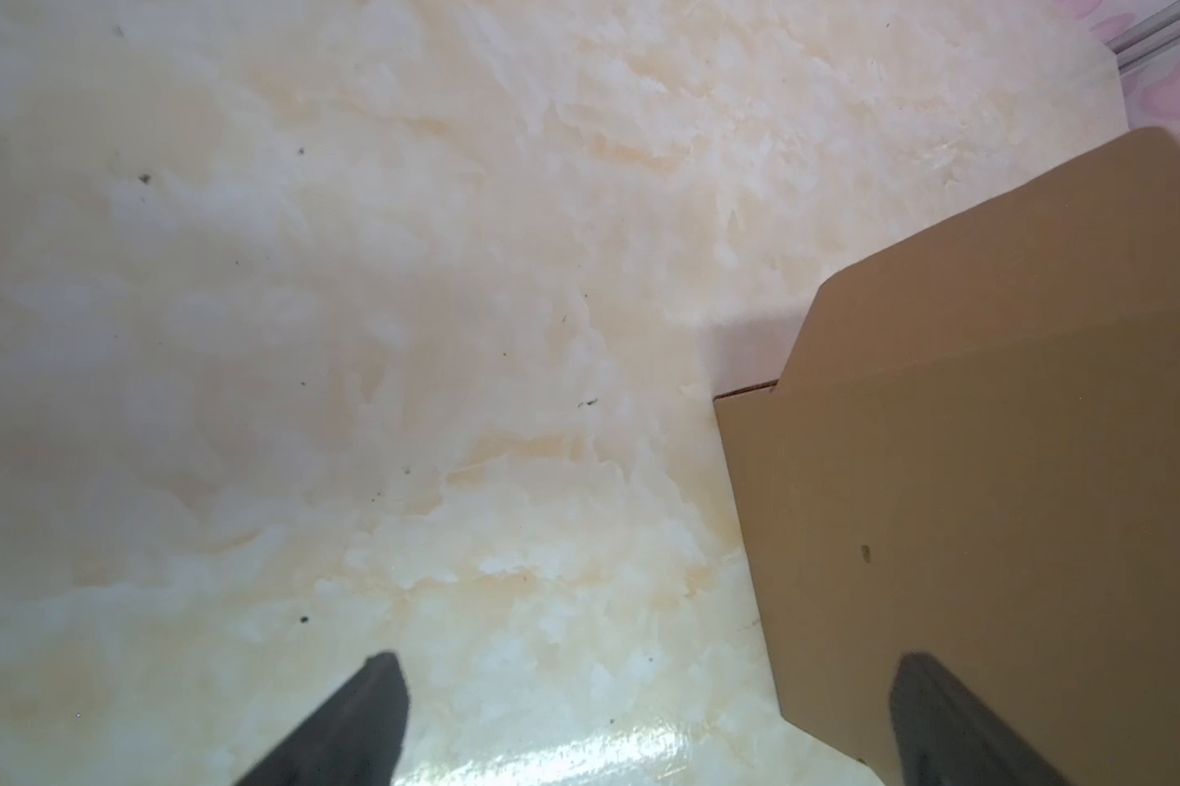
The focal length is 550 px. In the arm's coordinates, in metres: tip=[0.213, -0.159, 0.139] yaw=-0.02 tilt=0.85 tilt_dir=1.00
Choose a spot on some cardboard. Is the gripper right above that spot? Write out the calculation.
Cardboard: pixel (1091, 458)
Where the gripper would land: (457, 591)
Error right in the picture ≈ 0.114 m
Error up in the picture ≈ 0.039 m
Picture right, in the arm's axes = (cos(yaw), sin(yaw)) = (cos(-0.02), sin(-0.02)) = (1.000, -0.020)
Picture up, in the arm's axes = (-sin(yaw), cos(yaw)) = (0.020, 1.000)
Move = error right * picture right + error up * picture up = 0.114 * (1.000, -0.020) + 0.039 * (0.020, 1.000) = (0.115, 0.037) m
Goal = tip + move = (0.213, -0.159) + (0.115, 0.037) = (0.328, -0.122) m
Length of the move = sqrt(0.115^2 + 0.037^2) = 0.121 m
Lined up (within 0.02 m)? 0.121 >= 0.02, so no
